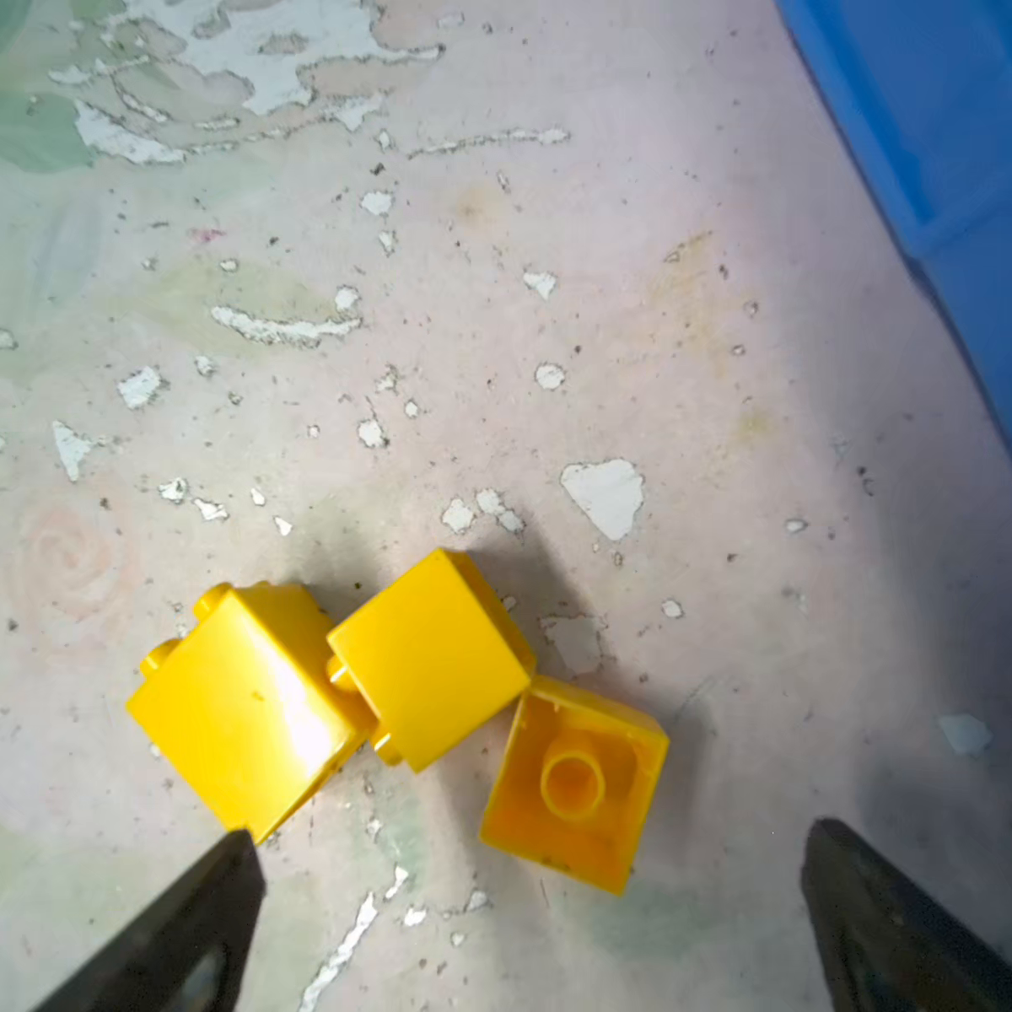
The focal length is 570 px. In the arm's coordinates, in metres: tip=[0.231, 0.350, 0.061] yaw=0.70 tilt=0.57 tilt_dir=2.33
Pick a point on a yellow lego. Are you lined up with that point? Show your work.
Yellow lego: at (570, 803)
Going straight down, the gripper lands at: (524, 792)
Offset right in the image ≈ 0.009 m
Offset up in the image ≈ -0.001 m
Image right, in the arm's axes = (cos(yaw), sin(yaw)) = (cos(0.70), sin(0.70)) = (0.765, 0.644)
Image up, in the arm's axes = (-sin(yaw), cos(yaw)) = (-0.644, 0.765)
Move = offset right × image right + offset up × image up = 0.009 × (0.765, 0.644) + (-0.001) × (-0.644, 0.765) = (0.008, 0.005) m
Goal = tip + move = (0.231, 0.350) + (0.008, 0.005) = (0.239, 0.355) m
Length of the move = √(0.008² + 0.005²) = 0.009 m
Lined up (within 0.02 m)? 0.009 < 0.02, so yes
